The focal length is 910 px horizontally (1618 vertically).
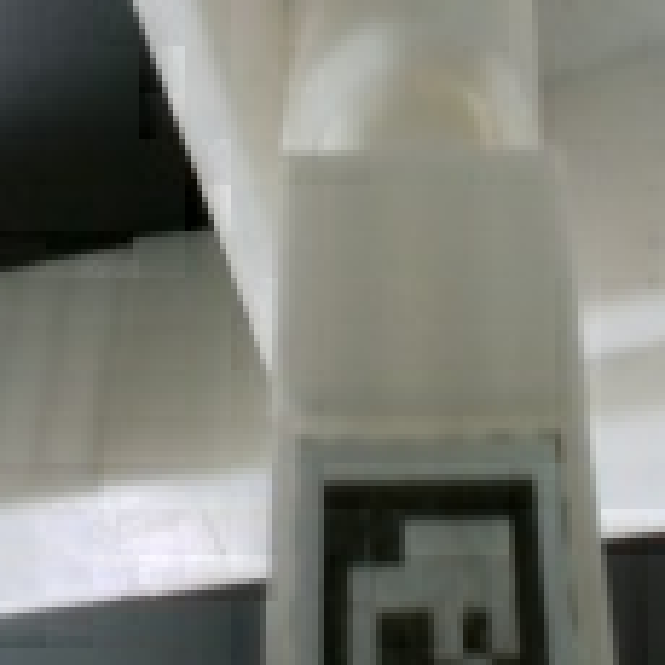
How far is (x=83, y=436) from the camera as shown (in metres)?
0.156

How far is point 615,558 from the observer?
0.702 feet

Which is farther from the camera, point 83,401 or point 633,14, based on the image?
point 83,401

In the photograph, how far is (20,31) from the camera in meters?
0.147

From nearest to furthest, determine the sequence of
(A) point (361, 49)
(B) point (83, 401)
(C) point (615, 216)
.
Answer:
(A) point (361, 49), (C) point (615, 216), (B) point (83, 401)

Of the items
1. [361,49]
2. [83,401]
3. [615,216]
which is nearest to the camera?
[361,49]

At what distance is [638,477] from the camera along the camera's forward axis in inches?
5.53

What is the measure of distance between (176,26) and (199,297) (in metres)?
0.060

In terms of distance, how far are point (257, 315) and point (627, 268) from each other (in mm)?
54

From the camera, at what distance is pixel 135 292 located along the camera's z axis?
0.539 feet

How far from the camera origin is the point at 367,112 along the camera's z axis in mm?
107

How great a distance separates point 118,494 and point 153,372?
13 millimetres

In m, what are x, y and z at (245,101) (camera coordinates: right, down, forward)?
(-0.011, -0.016, 0.112)

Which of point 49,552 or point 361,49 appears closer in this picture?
point 361,49

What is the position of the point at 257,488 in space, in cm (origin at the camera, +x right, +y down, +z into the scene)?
(-1.2, 1.4, 14.8)

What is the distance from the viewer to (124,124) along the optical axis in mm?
155

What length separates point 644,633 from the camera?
23.0cm

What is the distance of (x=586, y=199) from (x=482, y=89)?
0.040 m

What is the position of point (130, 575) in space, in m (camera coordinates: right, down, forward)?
(-0.035, 0.024, 0.162)

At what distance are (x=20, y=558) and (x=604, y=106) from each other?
0.352ft

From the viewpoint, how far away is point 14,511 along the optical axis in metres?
0.155
